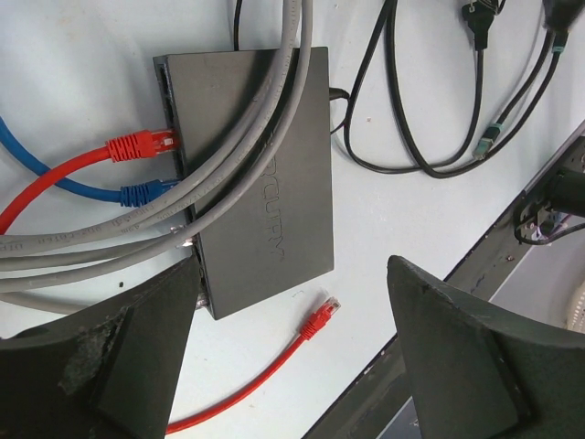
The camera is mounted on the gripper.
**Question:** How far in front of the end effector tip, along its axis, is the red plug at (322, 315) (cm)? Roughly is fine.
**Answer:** Close to 5cm.

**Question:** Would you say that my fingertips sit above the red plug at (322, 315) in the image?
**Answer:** Yes.

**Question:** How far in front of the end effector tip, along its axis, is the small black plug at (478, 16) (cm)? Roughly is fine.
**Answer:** Close to 26cm.

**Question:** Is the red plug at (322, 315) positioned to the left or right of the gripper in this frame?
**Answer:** It's right for the red plug at (322, 315).

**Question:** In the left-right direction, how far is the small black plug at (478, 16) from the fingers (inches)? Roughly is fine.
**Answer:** That's 6in to the right.

